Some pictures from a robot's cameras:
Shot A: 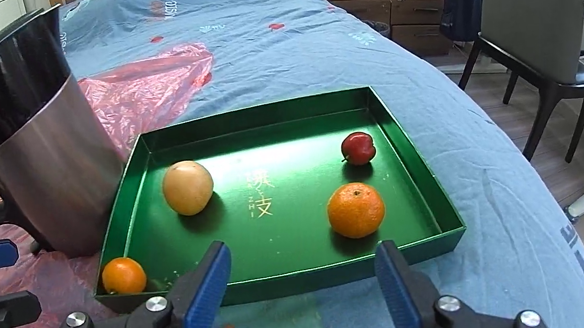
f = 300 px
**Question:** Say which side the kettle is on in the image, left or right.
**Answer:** left

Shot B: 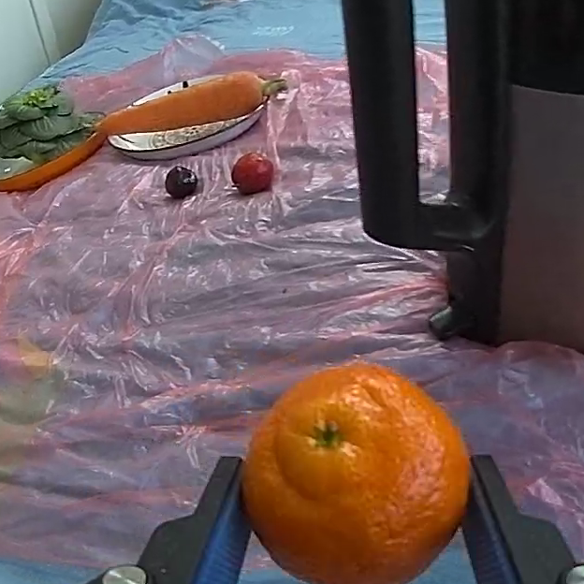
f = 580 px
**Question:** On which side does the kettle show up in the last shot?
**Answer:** right

